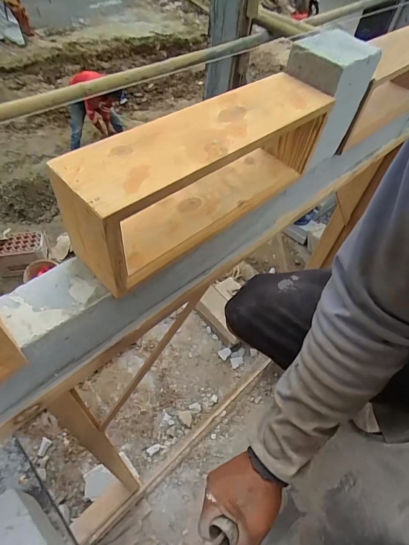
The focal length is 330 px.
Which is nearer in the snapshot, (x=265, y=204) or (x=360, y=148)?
(x=265, y=204)

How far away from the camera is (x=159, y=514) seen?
2.077 metres

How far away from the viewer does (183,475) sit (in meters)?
2.233

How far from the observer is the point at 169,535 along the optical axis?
2028 millimetres

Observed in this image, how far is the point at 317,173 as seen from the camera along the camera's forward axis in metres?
0.701

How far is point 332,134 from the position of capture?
627 millimetres

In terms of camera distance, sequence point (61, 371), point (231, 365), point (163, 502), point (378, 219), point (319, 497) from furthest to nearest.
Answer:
point (231, 365) → point (163, 502) → point (319, 497) → point (61, 371) → point (378, 219)

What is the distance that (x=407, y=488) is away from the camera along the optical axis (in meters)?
0.547

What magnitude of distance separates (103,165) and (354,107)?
1.649 feet

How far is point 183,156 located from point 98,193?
115 mm

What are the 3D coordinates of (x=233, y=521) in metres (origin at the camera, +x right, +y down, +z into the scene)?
(0.031, 0.265, 0.354)

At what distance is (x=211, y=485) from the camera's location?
1.255 ft

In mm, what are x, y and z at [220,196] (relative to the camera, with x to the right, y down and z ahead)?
(26, -125, 544)

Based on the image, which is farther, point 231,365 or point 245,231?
point 231,365

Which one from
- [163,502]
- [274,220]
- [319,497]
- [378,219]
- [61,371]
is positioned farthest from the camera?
[163,502]

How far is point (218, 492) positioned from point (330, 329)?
0.221 metres

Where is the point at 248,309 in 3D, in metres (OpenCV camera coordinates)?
(0.061, 0.051, 0.460)

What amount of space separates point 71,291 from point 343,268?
13.41 inches

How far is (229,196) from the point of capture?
54.9 centimetres

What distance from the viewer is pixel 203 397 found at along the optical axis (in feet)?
8.488

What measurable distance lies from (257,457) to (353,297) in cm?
20.6

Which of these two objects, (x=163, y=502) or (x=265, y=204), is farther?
(x=163, y=502)

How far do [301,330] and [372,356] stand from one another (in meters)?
0.108
